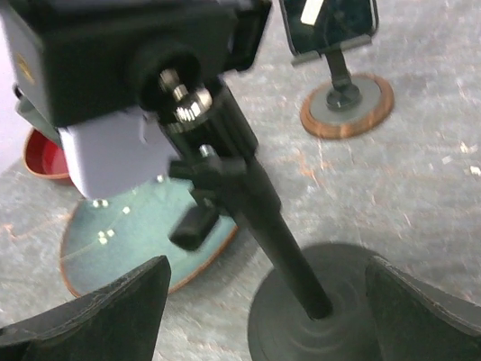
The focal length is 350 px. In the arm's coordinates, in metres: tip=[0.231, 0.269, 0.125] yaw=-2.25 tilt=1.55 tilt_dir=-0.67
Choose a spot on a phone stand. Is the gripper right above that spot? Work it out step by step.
Phone stand: at (351, 104)
Where the gripper would land: (266, 265)
Offset right in the image ≈ 0.054 m
Offset up in the image ≈ 0.221 m
Image right, in the arm's axes = (cos(yaw), sin(yaw)) = (cos(-2.25), sin(-2.25)) = (-0.628, -0.778)
Image up, in the arm's axes = (-sin(yaw), cos(yaw)) = (0.778, -0.628)
Move = offset right × image right + offset up × image up = 0.054 × (-0.628, -0.778) + 0.221 × (0.778, -0.628) = (0.138, -0.181) m
Goal = tip + move = (0.231, 0.269) + (0.138, -0.181) = (0.369, 0.088) m
Distance to move = √(0.138² + (-0.181)²) = 0.228 m
Lined up (within 0.02 m)? 0.228 ≥ 0.02, so no
